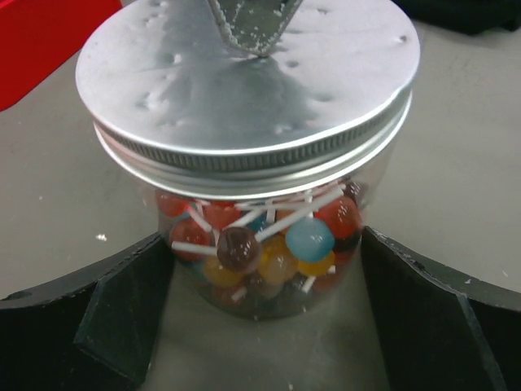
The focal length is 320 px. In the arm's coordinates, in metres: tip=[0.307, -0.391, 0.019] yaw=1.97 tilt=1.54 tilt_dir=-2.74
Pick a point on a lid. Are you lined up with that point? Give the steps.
Lid: pixel (207, 120)
Where the gripper would land if lowered vertically: (267, 244)
Gap right in the picture ~ -0.004 m
Gap up in the picture ~ -0.029 m, after correcting for the viewing angle (in raw pixels, the point is above the landing spot)
Picture right, in the arm's axes = (cos(yaw), sin(yaw)) = (cos(1.97), sin(1.97)) = (-0.389, 0.921)
Picture up, in the arm's axes = (-sin(yaw), cos(yaw)) = (-0.921, -0.389)
Move = gap right * picture right + gap up * picture up = -0.004 * (-0.389, 0.921) + (-0.029) * (-0.921, -0.389) = (0.028, 0.008) m
Target = tip + move = (0.307, -0.391) + (0.028, 0.008) = (0.335, -0.383) m
Distance to move = sqrt(0.028**2 + 0.008**2) = 0.029 m
Lined up (within 0.02 m)? 0.029 >= 0.02, so no
